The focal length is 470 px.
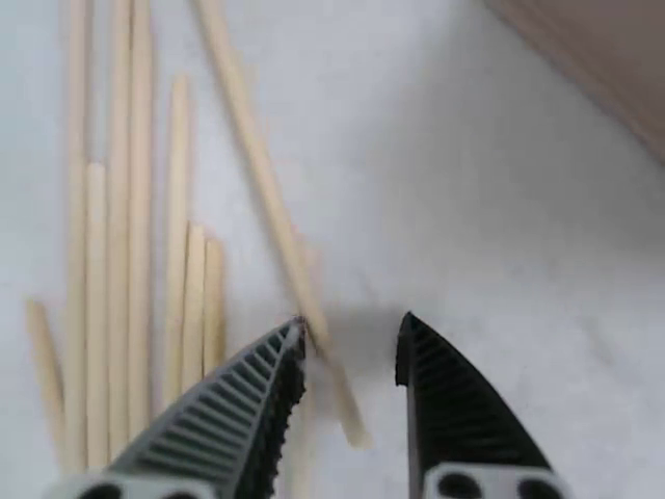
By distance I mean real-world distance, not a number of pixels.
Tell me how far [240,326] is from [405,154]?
0.075 m

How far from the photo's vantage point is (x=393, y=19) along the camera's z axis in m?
0.128

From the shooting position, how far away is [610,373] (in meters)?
0.144

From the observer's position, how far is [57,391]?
16.2cm

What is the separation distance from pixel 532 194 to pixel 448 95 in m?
0.037

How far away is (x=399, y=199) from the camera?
13.8 cm

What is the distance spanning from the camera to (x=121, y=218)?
0.146 metres

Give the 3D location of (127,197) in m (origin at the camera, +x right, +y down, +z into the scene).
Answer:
(-0.060, -0.015, 0.145)

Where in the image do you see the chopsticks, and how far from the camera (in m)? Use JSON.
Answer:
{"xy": [136, 207], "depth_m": 0.144}

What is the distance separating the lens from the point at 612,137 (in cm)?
12.9

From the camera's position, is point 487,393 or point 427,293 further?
point 427,293

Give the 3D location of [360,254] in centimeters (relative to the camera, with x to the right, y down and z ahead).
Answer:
(1.1, 0.3, 14.2)

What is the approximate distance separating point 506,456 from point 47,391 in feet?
0.490

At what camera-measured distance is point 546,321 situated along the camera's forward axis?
142mm

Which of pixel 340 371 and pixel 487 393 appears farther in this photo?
pixel 340 371

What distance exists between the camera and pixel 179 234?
0.145m

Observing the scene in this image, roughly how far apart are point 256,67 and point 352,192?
44 millimetres
